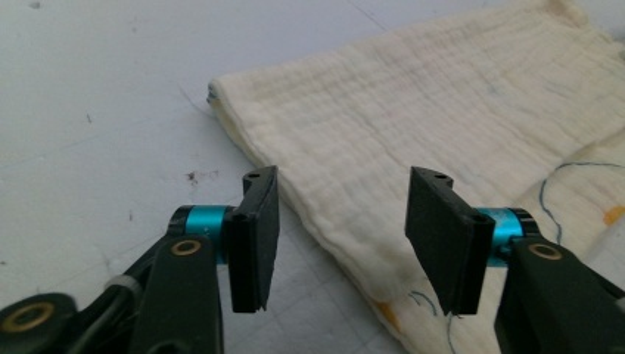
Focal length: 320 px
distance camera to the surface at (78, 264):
109 millimetres.
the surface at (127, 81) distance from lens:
161 millimetres.
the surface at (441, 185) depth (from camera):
90 millimetres.
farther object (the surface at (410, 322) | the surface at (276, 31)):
The surface at (276, 31).
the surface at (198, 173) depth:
137 millimetres.
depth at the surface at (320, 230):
127 millimetres.
